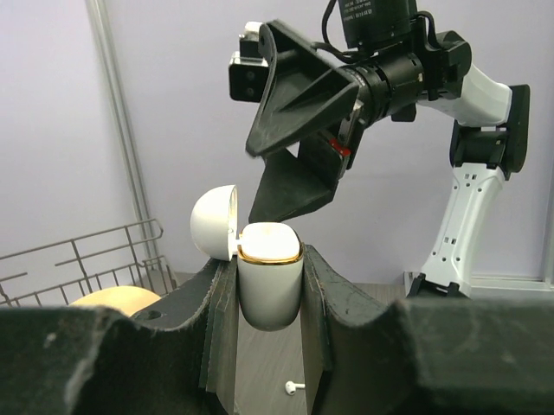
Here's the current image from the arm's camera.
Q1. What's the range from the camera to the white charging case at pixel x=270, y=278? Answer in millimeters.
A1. It's 112 mm away.

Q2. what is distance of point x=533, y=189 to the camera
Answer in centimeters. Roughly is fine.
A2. I'd say 68 cm.

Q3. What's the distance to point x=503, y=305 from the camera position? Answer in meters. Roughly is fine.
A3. The camera is 0.03 m from point x=503, y=305.

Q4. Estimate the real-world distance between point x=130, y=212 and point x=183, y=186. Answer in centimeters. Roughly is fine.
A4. roughly 18 cm

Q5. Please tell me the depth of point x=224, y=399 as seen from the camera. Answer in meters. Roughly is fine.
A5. Somewhere near 0.09 m.

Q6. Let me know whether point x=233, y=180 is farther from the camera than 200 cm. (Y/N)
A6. N

